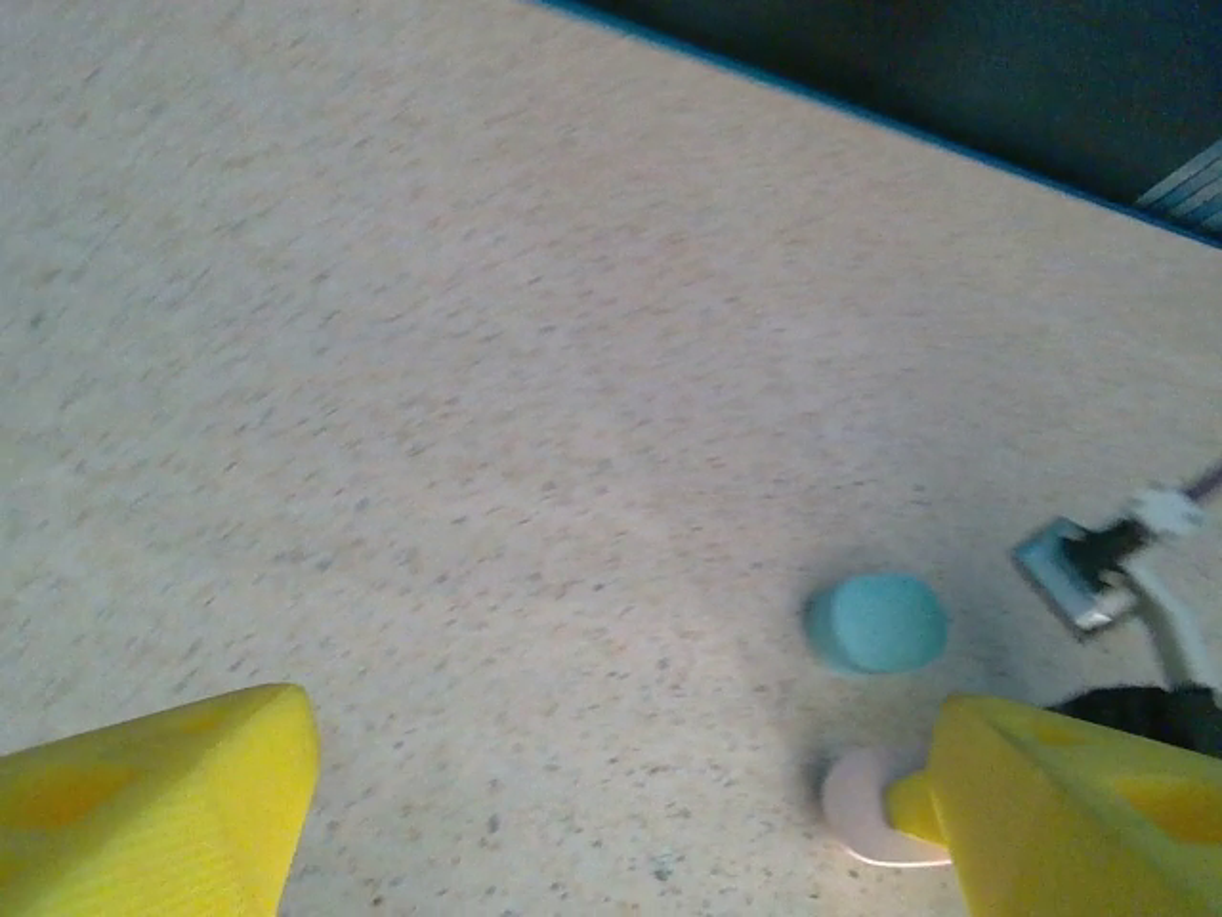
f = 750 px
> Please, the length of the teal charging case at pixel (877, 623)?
It's 6.2 cm long.
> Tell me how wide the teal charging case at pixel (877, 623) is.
Roughly 4.1 cm.
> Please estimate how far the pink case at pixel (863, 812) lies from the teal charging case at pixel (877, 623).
Around 7.2 cm.
